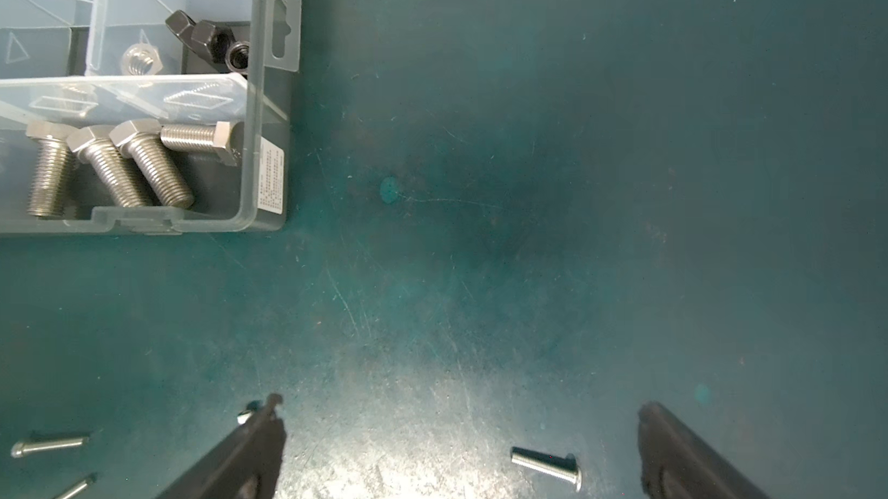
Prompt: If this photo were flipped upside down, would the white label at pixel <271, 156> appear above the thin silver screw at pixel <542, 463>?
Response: no

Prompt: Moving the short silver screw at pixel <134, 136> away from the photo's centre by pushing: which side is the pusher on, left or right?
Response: right

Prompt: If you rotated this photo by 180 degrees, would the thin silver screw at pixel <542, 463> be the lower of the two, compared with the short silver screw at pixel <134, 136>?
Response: no

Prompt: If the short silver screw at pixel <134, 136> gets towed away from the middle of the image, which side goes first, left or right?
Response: left

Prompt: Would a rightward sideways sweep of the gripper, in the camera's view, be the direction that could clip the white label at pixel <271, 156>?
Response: no

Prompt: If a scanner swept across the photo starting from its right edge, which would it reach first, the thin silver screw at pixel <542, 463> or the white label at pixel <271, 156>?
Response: the thin silver screw

